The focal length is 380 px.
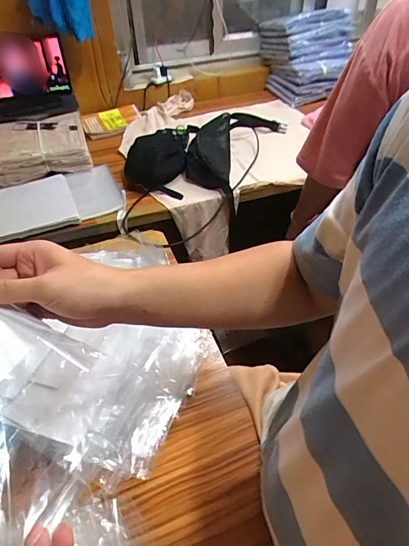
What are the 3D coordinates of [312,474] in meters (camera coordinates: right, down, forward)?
(0.091, 0.170, 0.322)

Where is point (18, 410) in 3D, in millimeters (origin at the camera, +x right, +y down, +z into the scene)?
(-250, 185, 515)

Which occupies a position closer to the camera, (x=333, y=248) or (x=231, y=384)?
(x=333, y=248)

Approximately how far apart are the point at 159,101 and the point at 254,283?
1171 millimetres

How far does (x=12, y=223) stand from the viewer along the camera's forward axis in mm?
1027

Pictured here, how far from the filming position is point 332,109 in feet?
2.233

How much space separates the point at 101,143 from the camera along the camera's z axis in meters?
1.169

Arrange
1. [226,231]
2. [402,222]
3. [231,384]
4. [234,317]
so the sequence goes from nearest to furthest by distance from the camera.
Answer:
[402,222] → [234,317] → [231,384] → [226,231]

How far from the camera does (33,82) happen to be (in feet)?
3.902

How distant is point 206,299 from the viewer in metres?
0.405

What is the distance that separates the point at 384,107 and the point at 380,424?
537mm

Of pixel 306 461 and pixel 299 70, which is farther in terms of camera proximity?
pixel 299 70

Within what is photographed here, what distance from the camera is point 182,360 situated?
592 mm

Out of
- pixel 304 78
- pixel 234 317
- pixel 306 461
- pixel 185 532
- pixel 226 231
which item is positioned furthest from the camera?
pixel 304 78

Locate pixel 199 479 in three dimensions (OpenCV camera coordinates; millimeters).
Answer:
(-7, 275, 510)

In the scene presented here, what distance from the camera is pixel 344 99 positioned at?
2.126 ft

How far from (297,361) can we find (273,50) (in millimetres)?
1232

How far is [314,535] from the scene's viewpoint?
1.064 ft

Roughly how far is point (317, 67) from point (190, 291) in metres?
1.173

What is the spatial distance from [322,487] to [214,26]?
1458 millimetres

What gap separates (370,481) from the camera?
0.878ft

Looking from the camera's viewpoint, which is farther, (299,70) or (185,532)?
(299,70)

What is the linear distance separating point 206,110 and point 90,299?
3.861ft
